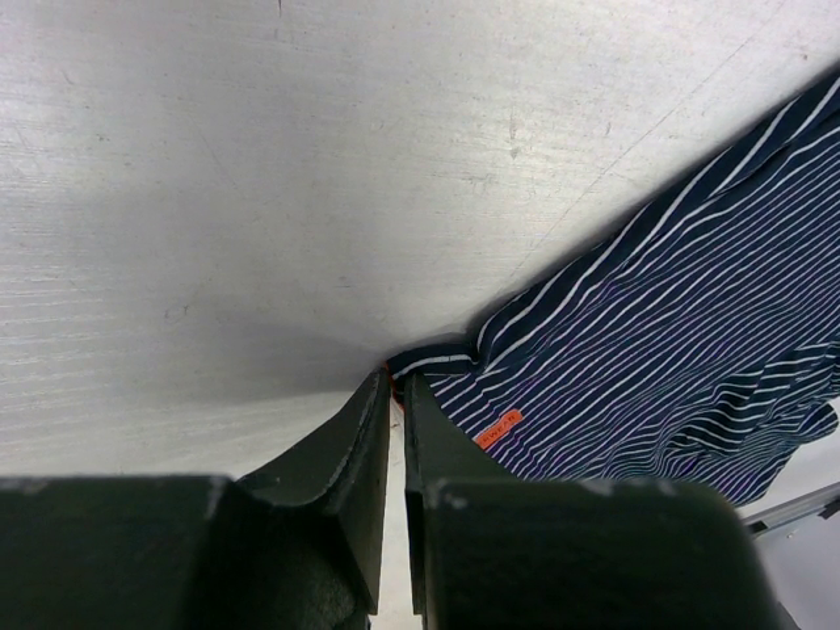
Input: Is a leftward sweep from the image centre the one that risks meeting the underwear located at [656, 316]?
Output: no
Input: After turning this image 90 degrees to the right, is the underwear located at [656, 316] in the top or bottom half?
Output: bottom
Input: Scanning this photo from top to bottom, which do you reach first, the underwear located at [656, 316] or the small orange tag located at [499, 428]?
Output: the underwear
